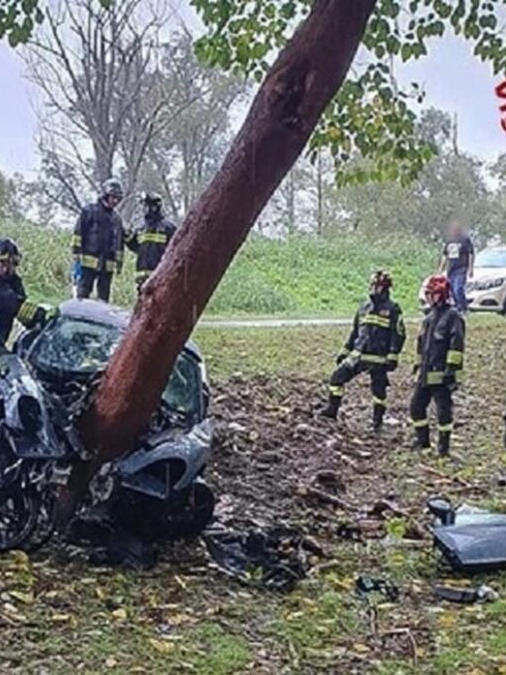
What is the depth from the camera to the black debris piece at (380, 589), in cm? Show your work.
Edges: (354, 583), (400, 593)
True size parallel to the image plane ≈ 27.7 cm
Size in the image = √((400 - 354)² + (593 - 583)²) = 47 px
Focal length ≈ 1110 px
Distance from the camera = focal length × true size / size in the image = 1110 × 27.7 / 47 = 654.2 cm
